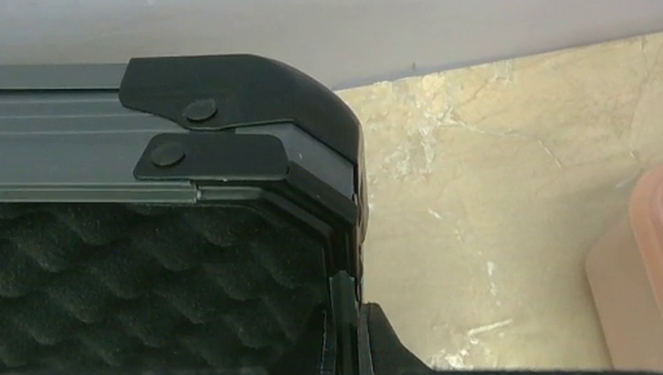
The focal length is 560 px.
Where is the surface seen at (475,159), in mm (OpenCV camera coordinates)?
(88, -17, 338)

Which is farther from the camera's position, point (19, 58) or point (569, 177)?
point (569, 177)

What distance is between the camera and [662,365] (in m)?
0.217

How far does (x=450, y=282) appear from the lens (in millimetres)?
318

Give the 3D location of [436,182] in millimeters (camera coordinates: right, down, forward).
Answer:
(64, -3, 336)

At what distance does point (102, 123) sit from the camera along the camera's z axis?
0.385 feet

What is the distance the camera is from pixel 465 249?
32.3 centimetres

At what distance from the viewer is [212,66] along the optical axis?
0.127m

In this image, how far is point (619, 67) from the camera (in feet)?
1.145

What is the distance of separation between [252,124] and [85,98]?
3.9cm

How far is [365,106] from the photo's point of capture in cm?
35.4

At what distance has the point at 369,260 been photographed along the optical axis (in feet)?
1.067

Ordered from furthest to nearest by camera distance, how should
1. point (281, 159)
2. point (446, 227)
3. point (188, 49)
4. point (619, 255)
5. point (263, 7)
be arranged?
1. point (446, 227)
2. point (188, 49)
3. point (263, 7)
4. point (619, 255)
5. point (281, 159)

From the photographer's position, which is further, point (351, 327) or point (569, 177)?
point (569, 177)

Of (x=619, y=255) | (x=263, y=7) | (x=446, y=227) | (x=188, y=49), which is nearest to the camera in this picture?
(x=619, y=255)

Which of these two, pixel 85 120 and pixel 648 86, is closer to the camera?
pixel 85 120

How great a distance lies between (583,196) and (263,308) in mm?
249

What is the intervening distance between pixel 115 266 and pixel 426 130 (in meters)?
0.239

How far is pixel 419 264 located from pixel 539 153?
10.1 cm

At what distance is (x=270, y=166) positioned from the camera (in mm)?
106

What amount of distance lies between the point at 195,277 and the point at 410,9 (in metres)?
0.208

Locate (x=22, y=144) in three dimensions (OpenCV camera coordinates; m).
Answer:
(-0.062, -0.009, 0.115)

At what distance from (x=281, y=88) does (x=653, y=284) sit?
16.5cm
